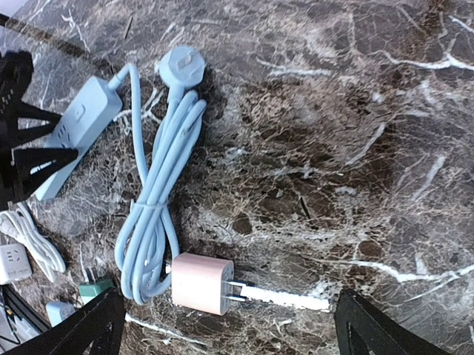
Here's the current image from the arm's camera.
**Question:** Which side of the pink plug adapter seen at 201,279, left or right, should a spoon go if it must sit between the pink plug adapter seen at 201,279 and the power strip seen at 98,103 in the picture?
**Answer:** left

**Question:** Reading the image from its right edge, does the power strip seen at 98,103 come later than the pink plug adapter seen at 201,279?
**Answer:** yes

